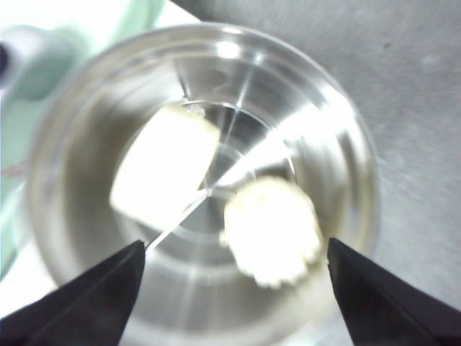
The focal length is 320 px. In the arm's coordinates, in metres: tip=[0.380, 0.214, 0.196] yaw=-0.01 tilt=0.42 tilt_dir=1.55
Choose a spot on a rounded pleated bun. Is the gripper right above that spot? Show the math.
Rounded pleated bun: pixel (274, 231)
Spot straight below the gripper: (236, 231)
Offset right in the picture ≈ 0.019 m
Offset up in the picture ≈ 0.002 m
Picture right, in the arm's axes = (cos(yaw), sin(yaw)) = (cos(-0.01), sin(-0.01)) = (1.000, -0.010)
Picture up, in the arm's axes = (-sin(yaw), cos(yaw)) = (0.010, 1.000)
Move = offset right · picture right + offset up · picture up = 0.019 · (1.000, -0.010) + 0.002 · (0.010, 1.000) = (0.019, 0.002) m
Goal = tip + move = (0.380, 0.214) + (0.019, 0.002) = (0.399, 0.216) m
Distance to move = √(0.019² + 0.002²) = 0.019 m
Lined up (within 0.02 m)? 0.019 < 0.02, so yes
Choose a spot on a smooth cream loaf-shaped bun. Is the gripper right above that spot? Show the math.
Smooth cream loaf-shaped bun: pixel (163, 167)
Spot straight below the gripper: (236, 231)
Offset right in the picture ≈ -0.035 m
Offset up in the picture ≈ 0.033 m
Picture right, in the arm's axes = (cos(yaw), sin(yaw)) = (cos(-0.01), sin(-0.01)) = (1.000, -0.010)
Picture up, in the arm's axes = (-sin(yaw), cos(yaw)) = (0.010, 1.000)
Move = offset right · picture right + offset up · picture up = -0.035 · (1.000, -0.010) + 0.033 · (0.010, 1.000) = (-0.035, 0.033) m
Goal = tip + move = (0.380, 0.214) + (-0.035, 0.033) = (0.345, 0.247) m
Distance to move = √((-0.035)² + 0.033²) = 0.048 m
Lined up (within 0.02 m)? 0.048 ≥ 0.02, so no
